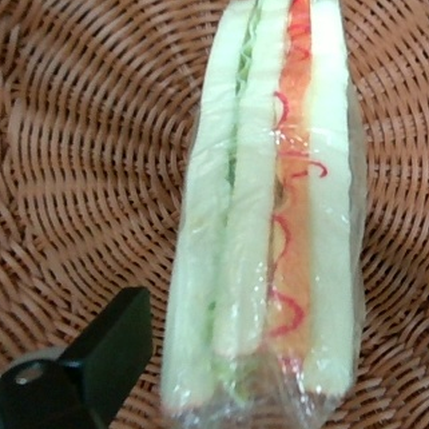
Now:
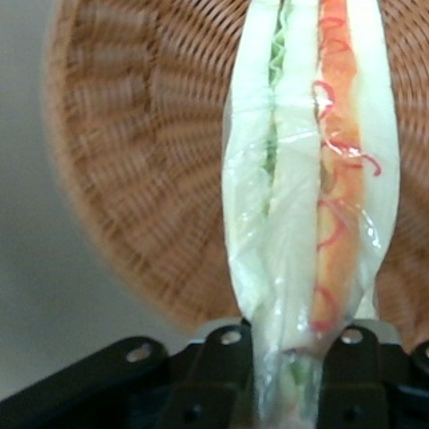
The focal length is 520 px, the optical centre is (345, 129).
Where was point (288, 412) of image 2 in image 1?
moved
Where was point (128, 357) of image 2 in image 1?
on the gripper
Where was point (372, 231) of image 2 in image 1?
moved
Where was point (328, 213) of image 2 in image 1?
moved
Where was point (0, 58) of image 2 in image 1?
out of view
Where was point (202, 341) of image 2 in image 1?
on the gripper
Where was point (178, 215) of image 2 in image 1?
[40, 305]
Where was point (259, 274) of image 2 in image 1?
moved
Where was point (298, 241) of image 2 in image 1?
moved
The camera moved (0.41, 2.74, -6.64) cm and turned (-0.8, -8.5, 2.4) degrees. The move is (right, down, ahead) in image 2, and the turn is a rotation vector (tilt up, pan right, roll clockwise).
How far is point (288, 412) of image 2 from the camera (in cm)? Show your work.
Same point in image 1: it moved, so can't triangulate
Depth by eye ~ 11.5 cm
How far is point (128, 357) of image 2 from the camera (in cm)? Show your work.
Same point in image 1: it moves with the camera, so can't triangulate
Depth by eye ~ 10.6 cm
